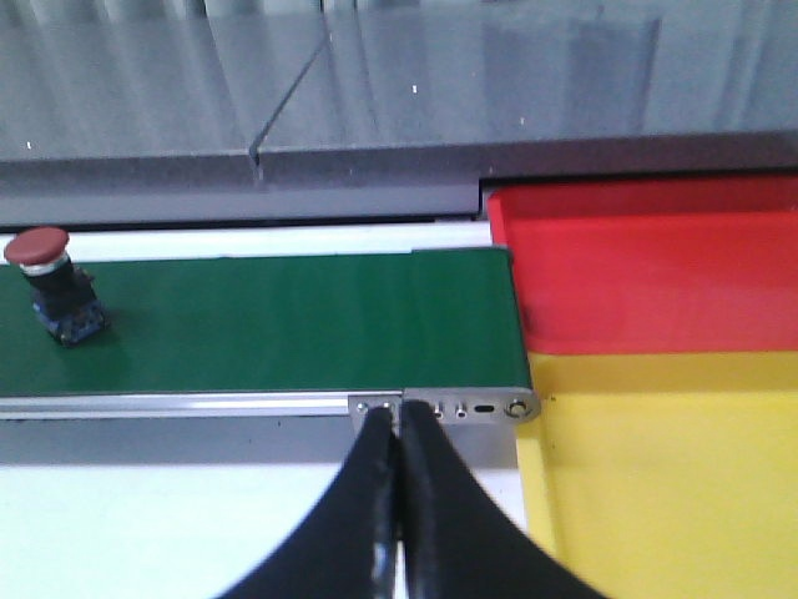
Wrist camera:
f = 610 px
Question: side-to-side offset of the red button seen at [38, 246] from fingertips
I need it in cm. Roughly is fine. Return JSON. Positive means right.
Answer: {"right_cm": -23}

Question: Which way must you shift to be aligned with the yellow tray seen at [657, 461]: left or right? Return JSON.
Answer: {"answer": "right"}

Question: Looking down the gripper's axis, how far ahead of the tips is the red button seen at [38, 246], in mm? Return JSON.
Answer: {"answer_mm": 279}

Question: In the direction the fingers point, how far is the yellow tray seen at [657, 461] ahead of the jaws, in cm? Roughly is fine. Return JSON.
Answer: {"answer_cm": 23}

